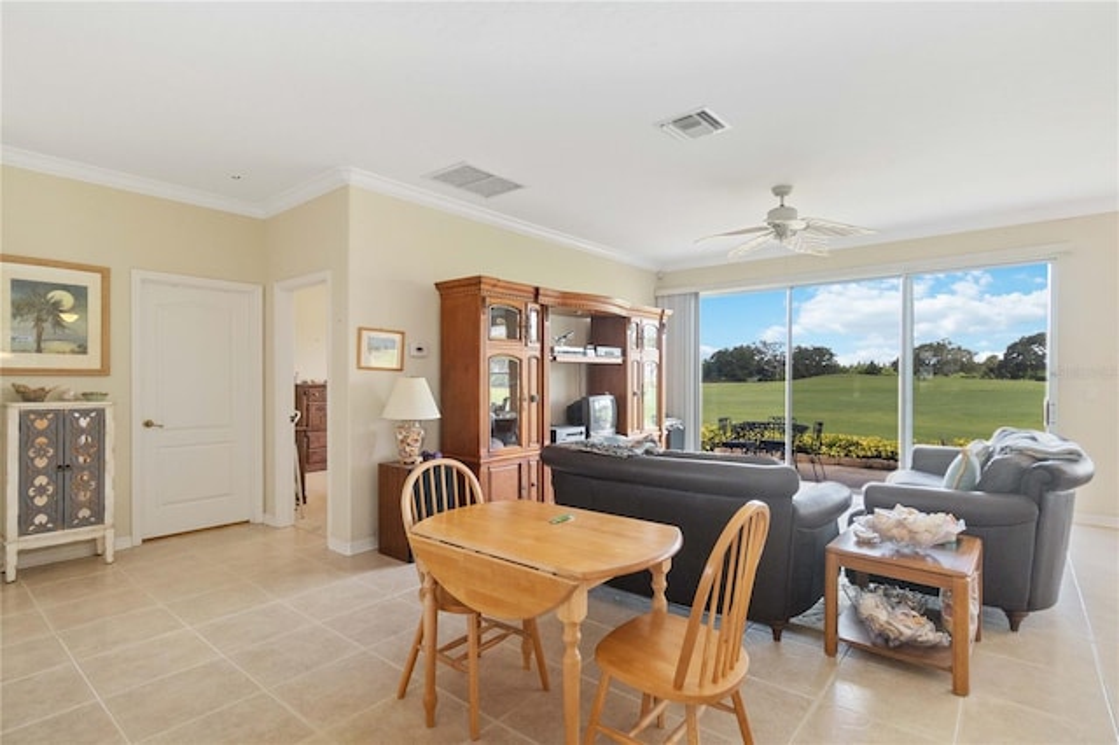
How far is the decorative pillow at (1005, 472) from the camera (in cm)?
285.0
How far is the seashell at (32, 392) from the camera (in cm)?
349.0
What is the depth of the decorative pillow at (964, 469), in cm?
300.7
